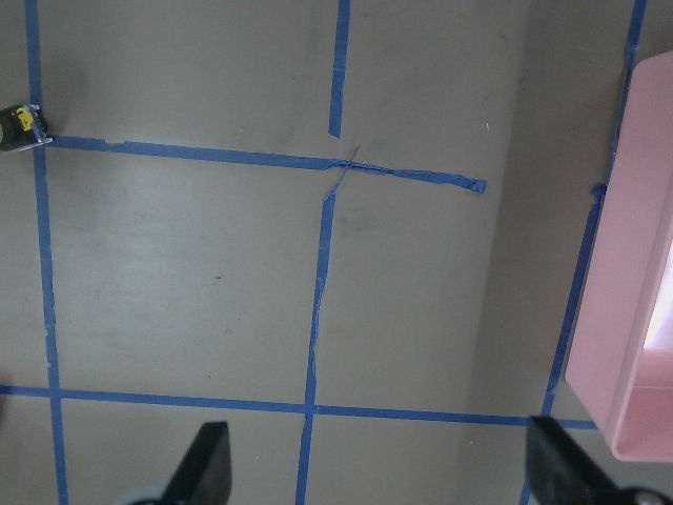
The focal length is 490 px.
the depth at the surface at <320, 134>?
The depth is 408 millimetres.
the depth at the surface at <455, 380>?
The depth is 475 millimetres.
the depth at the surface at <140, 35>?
The depth is 382 millimetres.
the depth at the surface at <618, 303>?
The depth is 392 millimetres.
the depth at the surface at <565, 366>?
The depth is 475 millimetres.
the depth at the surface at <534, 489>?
The depth is 139 millimetres.
